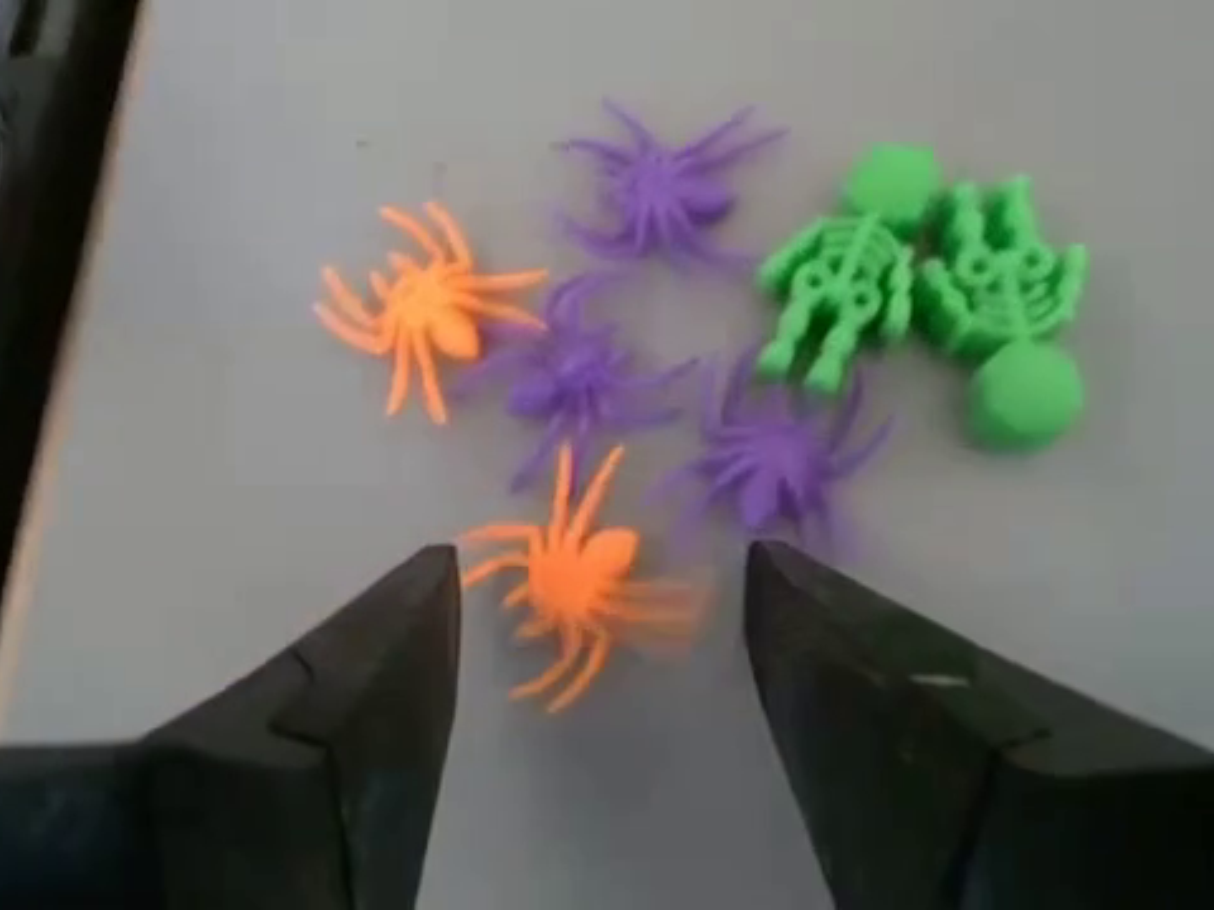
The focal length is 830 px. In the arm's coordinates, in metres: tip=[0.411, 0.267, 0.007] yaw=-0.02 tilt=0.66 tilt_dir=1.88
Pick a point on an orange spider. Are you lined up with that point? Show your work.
Orange spider: pixel (580, 587)
Where the gripper would land if lowered vertically: (621, 597)
Offset right in the picture: about -0.006 m
Offset up in the picture: about 0.001 m
Picture right, in the arm's axes = (cos(yaw), sin(yaw)) = (cos(-0.02), sin(-0.02)) = (1.000, -0.020)
Picture up, in the arm's axes = (-sin(yaw), cos(yaw)) = (0.020, 1.000)
Move = offset right * picture right + offset up * picture up = -0.006 * (1.000, -0.020) + 0.001 * (0.020, 1.000) = (-0.006, 0.001) m
New position = tip + move = (0.411, 0.267) + (-0.006, 0.001) = (0.405, 0.268) m
Distance to move = sqrt((-0.006)^2 + 0.001^2) = 0.006 m
Lined up (within 0.02 m)? 0.006 < 0.02, so yes
